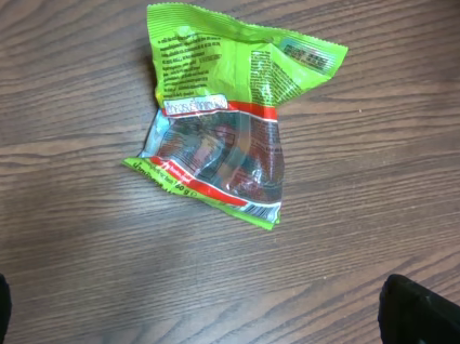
[request] How far is the green snack packet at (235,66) beyond where the jaws currently end, along the gripper axis? (Unit: centimetres) Round it.
[reply] About 18 centimetres.
[request] Which side of the fingers is the green snack packet on, and how far over? (Unit: centimetres) Round it.
[reply] Right 3 centimetres.
[request] Figure out if the end effector must move up or down in its own image frame to point at the green snack packet.
[reply] Up.
